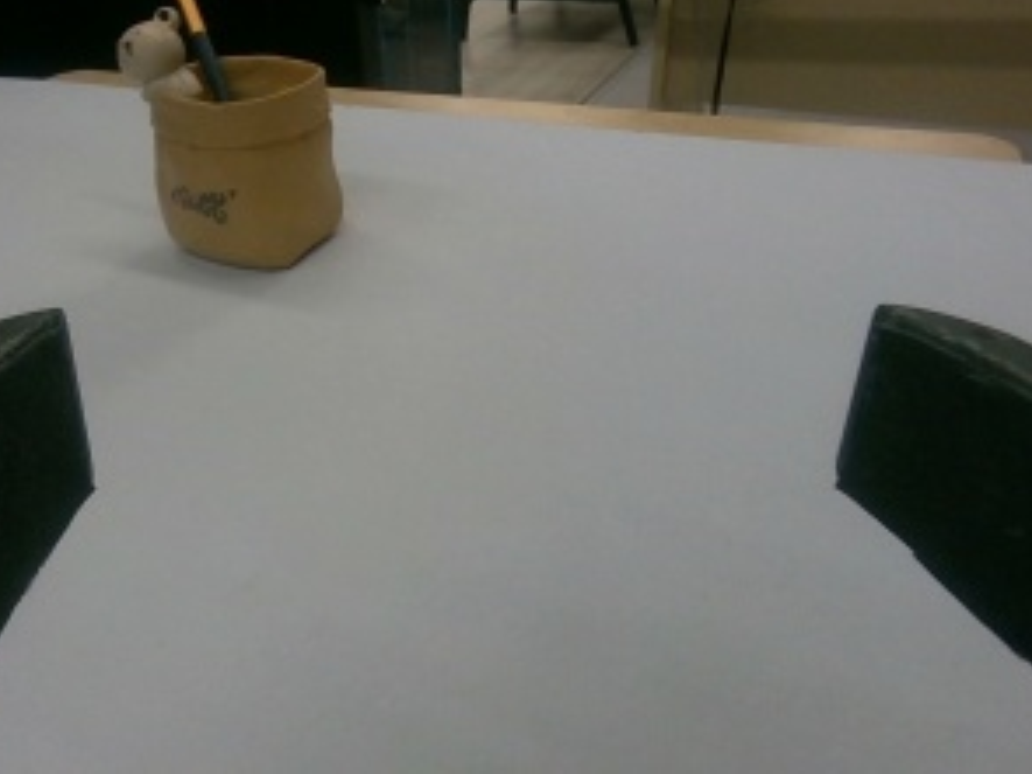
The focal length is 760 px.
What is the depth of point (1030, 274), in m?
0.29
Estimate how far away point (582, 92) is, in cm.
274.0
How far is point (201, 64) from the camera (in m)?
0.34
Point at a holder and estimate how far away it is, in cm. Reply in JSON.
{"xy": [250, 159], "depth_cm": 31.4}
